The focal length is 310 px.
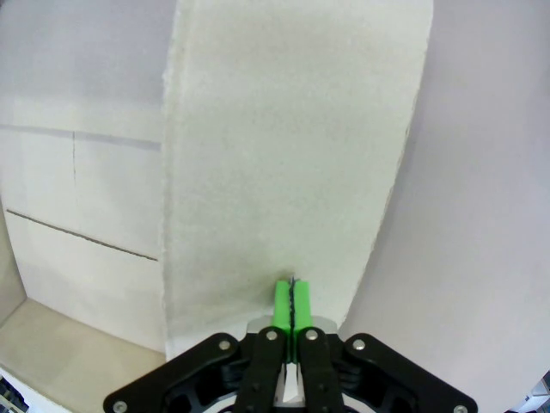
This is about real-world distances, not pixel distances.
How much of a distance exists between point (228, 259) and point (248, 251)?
0.034 ft

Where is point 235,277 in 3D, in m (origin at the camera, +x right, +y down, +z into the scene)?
(-0.018, 0.029, 0.138)

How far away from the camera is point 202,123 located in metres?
0.106

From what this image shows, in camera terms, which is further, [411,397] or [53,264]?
[53,264]

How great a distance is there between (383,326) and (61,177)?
305 mm

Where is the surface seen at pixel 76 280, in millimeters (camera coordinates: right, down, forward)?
(-199, 66, 258)

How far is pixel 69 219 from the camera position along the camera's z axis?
23.0 cm

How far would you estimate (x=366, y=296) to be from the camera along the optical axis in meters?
0.234

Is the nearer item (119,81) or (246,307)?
(246,307)

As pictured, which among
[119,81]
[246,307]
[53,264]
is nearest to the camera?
[246,307]

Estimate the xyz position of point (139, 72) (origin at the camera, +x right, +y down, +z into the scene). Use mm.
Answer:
(-90, -94, 176)

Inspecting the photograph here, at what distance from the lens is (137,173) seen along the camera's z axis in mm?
207

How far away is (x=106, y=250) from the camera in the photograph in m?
0.238

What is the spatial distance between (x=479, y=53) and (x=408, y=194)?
0.112 meters

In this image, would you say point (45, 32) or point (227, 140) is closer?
point (227, 140)

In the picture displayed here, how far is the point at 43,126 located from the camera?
19.6 cm

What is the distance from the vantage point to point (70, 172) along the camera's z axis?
0.211m

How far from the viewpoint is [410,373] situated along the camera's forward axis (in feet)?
0.261

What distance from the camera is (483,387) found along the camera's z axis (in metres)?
0.280

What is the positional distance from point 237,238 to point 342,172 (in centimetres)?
5.3

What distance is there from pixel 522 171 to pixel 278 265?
198mm

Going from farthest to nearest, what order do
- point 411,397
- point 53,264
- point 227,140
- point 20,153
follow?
point 53,264 → point 20,153 → point 227,140 → point 411,397

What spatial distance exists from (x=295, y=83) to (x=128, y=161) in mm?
149
